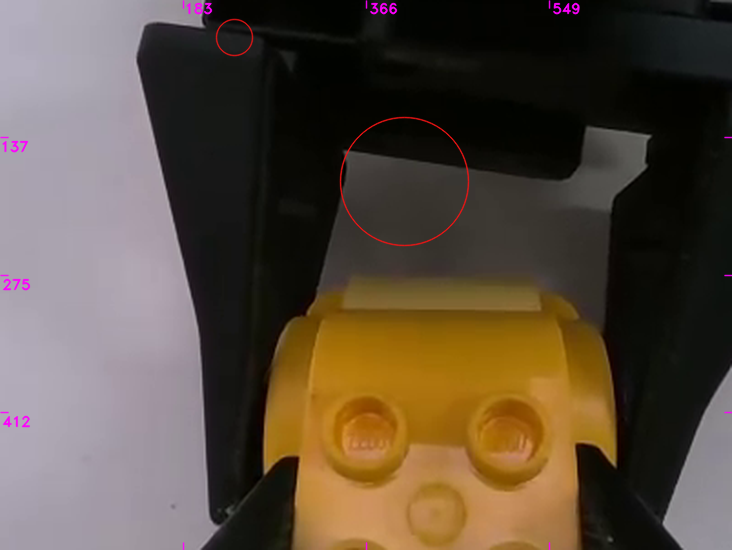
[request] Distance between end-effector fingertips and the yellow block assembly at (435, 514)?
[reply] roughly 17 millimetres
